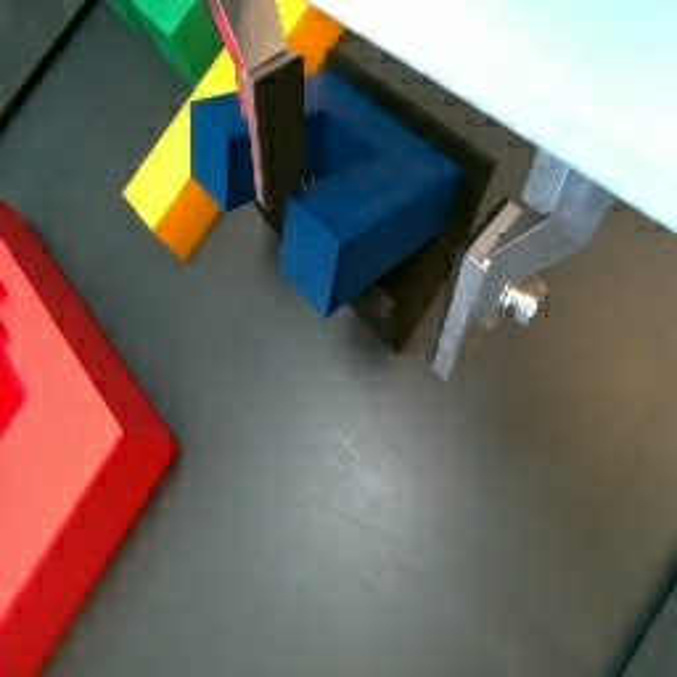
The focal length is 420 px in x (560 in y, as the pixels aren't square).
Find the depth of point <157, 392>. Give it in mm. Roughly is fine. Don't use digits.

two hundred seventy-six millimetres

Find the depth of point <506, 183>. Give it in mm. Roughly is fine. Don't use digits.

two hundred forty-seven millimetres

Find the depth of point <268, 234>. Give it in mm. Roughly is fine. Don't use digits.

two hundred eighty-two millimetres

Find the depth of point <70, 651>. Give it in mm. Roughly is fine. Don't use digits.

two hundred forty-nine millimetres

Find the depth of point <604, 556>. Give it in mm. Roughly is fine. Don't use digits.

one hundred ninety-two millimetres

